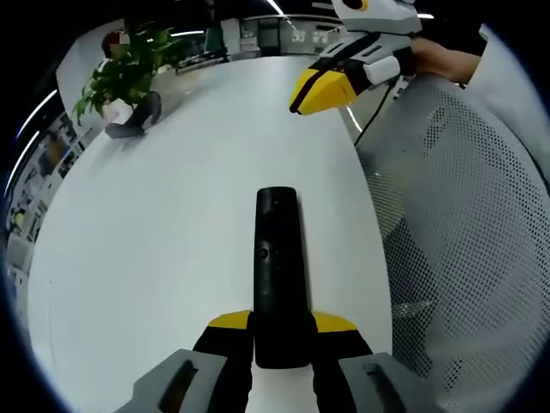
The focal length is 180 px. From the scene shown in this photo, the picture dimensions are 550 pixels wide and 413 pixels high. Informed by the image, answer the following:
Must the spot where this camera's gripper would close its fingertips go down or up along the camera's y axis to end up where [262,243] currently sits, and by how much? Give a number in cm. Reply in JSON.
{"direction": "up", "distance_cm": 3.5}

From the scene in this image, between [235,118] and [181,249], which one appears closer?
[181,249]

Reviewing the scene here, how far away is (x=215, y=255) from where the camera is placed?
0.151 metres

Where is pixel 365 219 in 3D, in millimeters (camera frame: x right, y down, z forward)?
(79, -1, 167)

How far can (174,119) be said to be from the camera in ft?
1.055

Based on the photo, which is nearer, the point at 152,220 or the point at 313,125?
the point at 152,220

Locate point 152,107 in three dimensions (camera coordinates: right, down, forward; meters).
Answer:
(-0.336, -0.289, 0.300)

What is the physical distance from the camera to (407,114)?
15.4cm

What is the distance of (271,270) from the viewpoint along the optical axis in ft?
0.380

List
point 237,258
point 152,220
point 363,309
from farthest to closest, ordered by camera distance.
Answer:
point 152,220 → point 237,258 → point 363,309

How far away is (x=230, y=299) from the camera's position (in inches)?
5.14

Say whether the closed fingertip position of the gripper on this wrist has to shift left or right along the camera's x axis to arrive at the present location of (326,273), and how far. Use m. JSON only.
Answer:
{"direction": "right", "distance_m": 0.036}

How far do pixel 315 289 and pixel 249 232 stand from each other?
0.076 metres

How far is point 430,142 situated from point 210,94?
1.754 ft

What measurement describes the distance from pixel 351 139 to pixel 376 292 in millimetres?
214

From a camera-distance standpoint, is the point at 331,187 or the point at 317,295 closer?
the point at 317,295

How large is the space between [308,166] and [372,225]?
10.0cm

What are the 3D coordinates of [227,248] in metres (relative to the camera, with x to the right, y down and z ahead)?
(-0.051, 0.024, 0.154)

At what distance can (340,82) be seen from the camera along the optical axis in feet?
0.325

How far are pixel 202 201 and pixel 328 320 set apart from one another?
0.166 meters

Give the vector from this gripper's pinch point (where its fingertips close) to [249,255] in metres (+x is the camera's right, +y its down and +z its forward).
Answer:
(-0.027, -0.021, 0.026)

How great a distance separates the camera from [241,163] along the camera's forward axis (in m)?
0.212

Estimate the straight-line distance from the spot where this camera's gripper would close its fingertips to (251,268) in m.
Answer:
0.034

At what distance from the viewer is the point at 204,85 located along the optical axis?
0.479 m

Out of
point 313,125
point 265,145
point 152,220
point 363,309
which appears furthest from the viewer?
point 313,125

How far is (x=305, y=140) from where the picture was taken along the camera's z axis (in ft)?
0.775

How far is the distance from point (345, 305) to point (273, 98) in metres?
0.402
